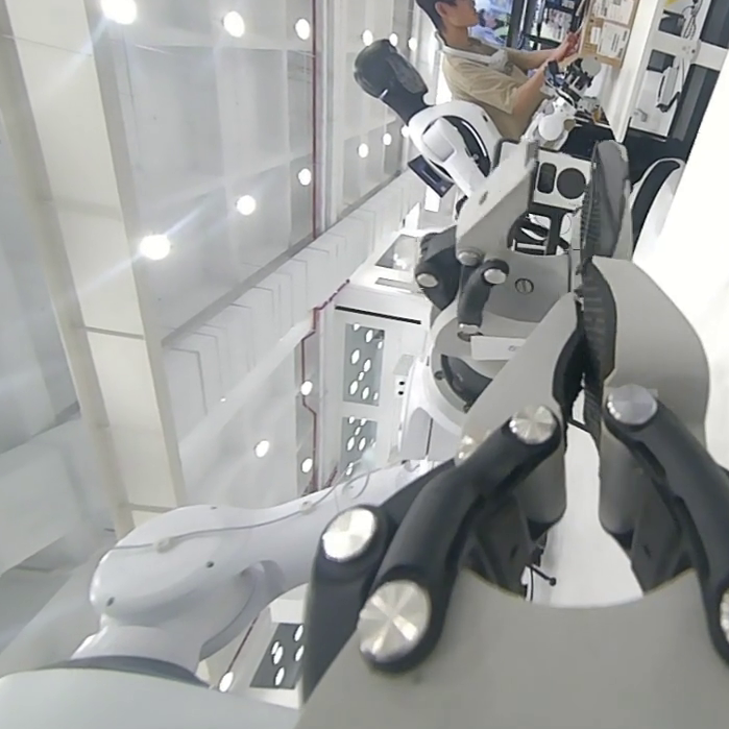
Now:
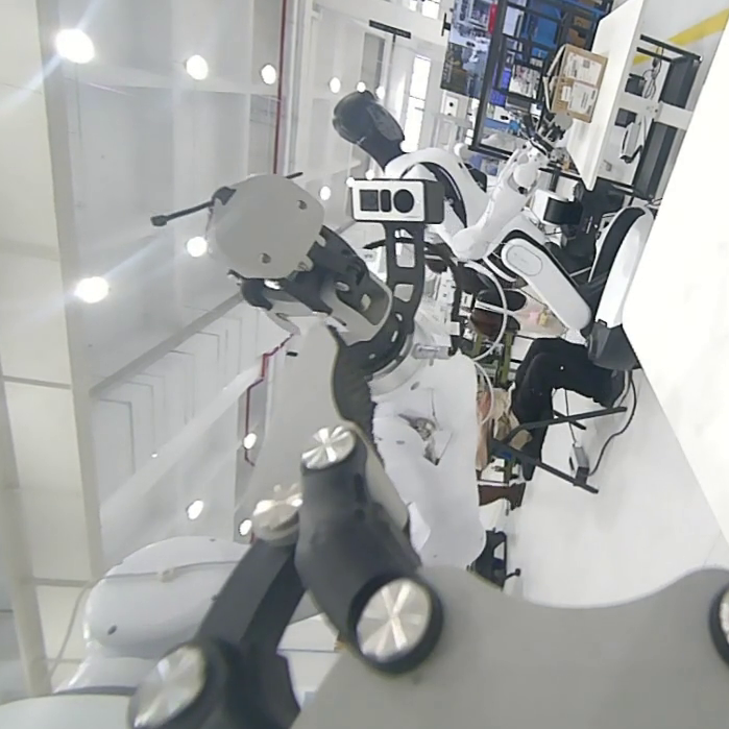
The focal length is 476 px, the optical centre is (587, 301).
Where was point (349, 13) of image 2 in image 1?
out of view
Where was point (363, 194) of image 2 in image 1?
moved
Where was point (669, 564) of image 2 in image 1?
hidden
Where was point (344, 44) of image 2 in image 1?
out of view
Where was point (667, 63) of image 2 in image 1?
out of view
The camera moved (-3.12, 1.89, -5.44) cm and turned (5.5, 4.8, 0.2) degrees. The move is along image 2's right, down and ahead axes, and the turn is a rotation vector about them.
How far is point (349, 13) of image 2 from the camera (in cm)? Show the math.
Match in image 1: out of view, so can't triangulate
Estimated depth ≈ 522.9 cm
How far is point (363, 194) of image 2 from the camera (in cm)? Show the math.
Match in image 1: it moved, so can't triangulate
Estimated depth ≈ 36.2 cm
